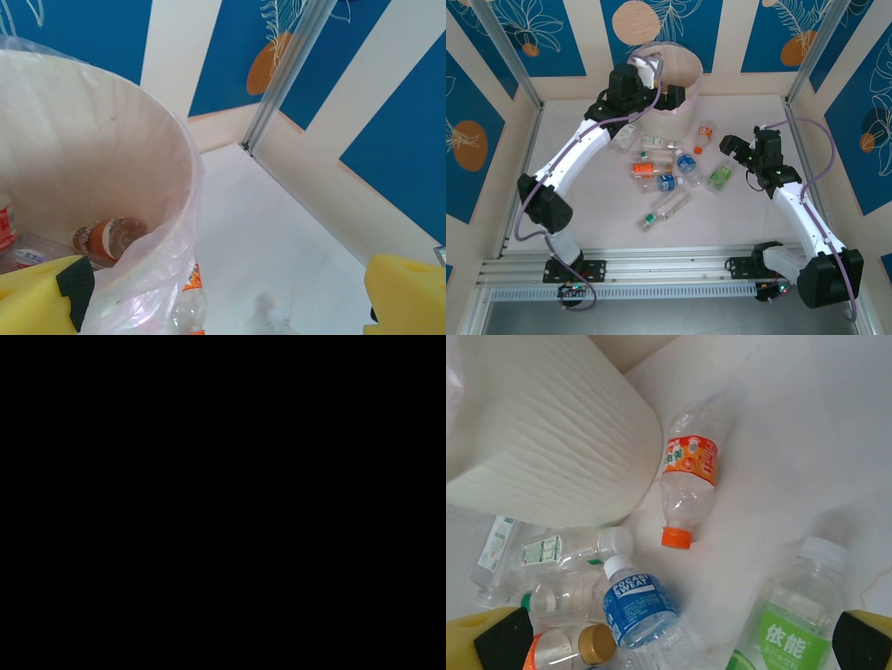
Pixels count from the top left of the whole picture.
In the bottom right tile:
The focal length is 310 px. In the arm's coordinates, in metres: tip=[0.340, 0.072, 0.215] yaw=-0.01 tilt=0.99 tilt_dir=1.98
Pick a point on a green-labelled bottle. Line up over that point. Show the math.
Green-labelled bottle: at (790, 639)
Spot straight below the gripper: (794, 636)
Error right in the image ≈ -0.003 m
Error up in the image ≈ -0.001 m
Image right, in the arm's axes = (cos(yaw), sin(yaw)) = (cos(-0.01), sin(-0.01)) = (1.000, -0.010)
Image up, in the arm's axes = (-sin(yaw), cos(yaw)) = (0.010, 1.000)
Move = error right · image right + error up · image up = -0.003 · (1.000, -0.010) + (-0.001) · (0.010, 1.000) = (-0.003, -0.001) m
Target = tip + move = (0.340, 0.072) + (-0.003, -0.001) = (0.337, 0.071) m
Distance to move = √((-0.003)² + (-0.001)²) = 0.003 m
Lined up already (within 0.02 m)? 0.003 < 0.02, so yes
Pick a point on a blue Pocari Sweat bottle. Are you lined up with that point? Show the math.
Blue Pocari Sweat bottle: at (638, 610)
Spot straight below the gripper: (794, 636)
Error right in the image ≈ -0.133 m
Error up in the image ≈ 0.024 m
Image right, in the arm's axes = (cos(yaw), sin(yaw)) = (cos(-0.01), sin(-0.01)) = (1.000, -0.010)
Image up, in the arm's axes = (-sin(yaw), cos(yaw)) = (0.010, 1.000)
Move = error right · image right + error up · image up = -0.133 · (1.000, -0.010) + 0.024 · (0.010, 1.000) = (-0.133, 0.025) m
Target = tip + move = (0.340, 0.072) + (-0.133, 0.025) = (0.207, 0.097) m
Distance to move = √((-0.133)² + 0.025²) = 0.135 m
Lined up (within 0.02 m)? 0.135 ≥ 0.02, so no
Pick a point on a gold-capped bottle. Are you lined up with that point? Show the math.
Gold-capped bottle: at (577, 647)
Spot straight below the gripper: (794, 636)
Error right in the image ≈ -0.232 m
Error up in the image ≈ -0.009 m
Image right, in the arm's axes = (cos(yaw), sin(yaw)) = (cos(-0.01), sin(-0.01)) = (1.000, -0.010)
Image up, in the arm's axes = (-sin(yaw), cos(yaw)) = (0.010, 1.000)
Move = error right · image right + error up · image up = -0.232 · (1.000, -0.010) + (-0.009) · (0.010, 1.000) = (-0.232, -0.007) m
Target = tip + move = (0.340, 0.072) + (-0.232, -0.007) = (0.108, 0.065) m
Distance to move = √((-0.232)² + (-0.007)²) = 0.232 m
Lined up (within 0.02 m)? 0.232 ≥ 0.02, so no
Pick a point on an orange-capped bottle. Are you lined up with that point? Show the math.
Orange-capped bottle: at (687, 473)
Spot straight below the gripper: (794, 636)
Error right in the image ≈ -0.083 m
Error up in the image ≈ 0.150 m
Image right, in the arm's axes = (cos(yaw), sin(yaw)) = (cos(-0.01), sin(-0.01)) = (1.000, -0.010)
Image up, in the arm's axes = (-sin(yaw), cos(yaw)) = (0.010, 1.000)
Move = error right · image right + error up · image up = -0.083 · (1.000, -0.010) + 0.150 · (0.010, 1.000) = (-0.082, 0.151) m
Target = tip + move = (0.340, 0.072) + (-0.082, 0.151) = (0.258, 0.223) m
Distance to move = √((-0.082)² + 0.151²) = 0.172 m
Lined up (within 0.02 m)? 0.172 ≥ 0.02, so no
